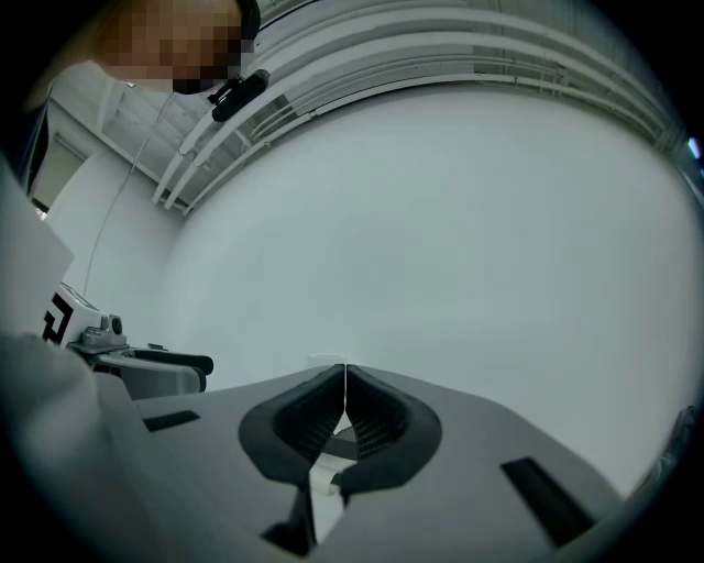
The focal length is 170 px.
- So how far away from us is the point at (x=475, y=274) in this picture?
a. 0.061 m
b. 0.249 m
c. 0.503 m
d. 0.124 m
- b
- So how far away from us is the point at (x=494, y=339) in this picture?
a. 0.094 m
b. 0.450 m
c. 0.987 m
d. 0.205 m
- d
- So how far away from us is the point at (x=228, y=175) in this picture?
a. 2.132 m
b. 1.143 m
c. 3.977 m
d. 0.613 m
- b
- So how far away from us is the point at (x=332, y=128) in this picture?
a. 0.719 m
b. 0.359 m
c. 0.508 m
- a
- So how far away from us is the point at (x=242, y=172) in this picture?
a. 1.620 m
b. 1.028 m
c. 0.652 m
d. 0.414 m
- b
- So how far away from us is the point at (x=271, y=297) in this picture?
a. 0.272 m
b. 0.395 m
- b
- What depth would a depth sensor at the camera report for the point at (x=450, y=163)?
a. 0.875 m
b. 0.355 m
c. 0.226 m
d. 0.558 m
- b
